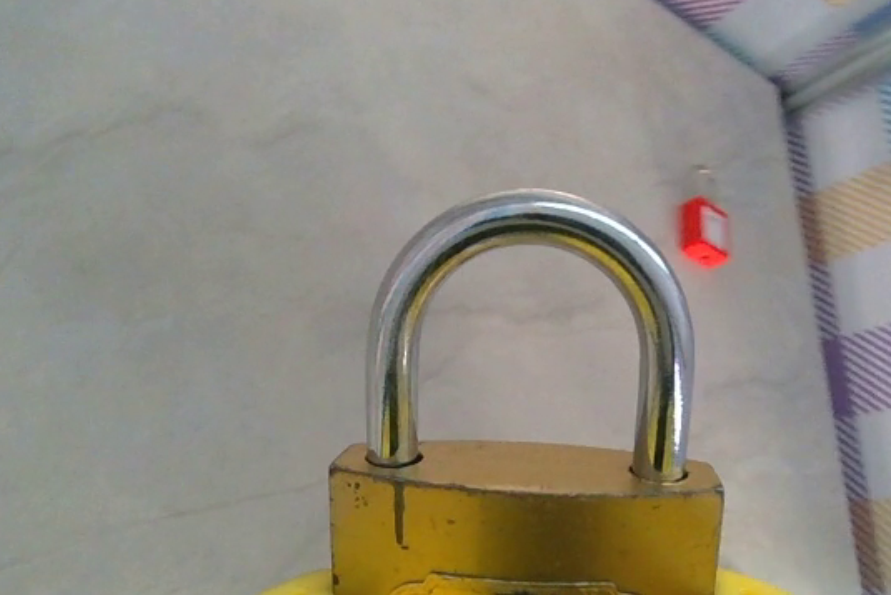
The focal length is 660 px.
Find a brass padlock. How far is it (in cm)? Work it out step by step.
Location: (525, 582)
Edge pixels: (330, 478), (716, 478)
Apparent size = 716 - 330 = 386 px
Physical size ≈ 4.6 cm
Distance = focal length × physical size / apparent size = 660 × 4.6 / 386 = 7.9 cm
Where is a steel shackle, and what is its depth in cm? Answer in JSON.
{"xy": [567, 222], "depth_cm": 7.6}
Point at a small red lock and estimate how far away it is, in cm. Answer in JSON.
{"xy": [703, 222], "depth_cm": 52.0}
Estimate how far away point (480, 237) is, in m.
0.076
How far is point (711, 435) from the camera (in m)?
0.496
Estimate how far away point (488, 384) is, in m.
0.371
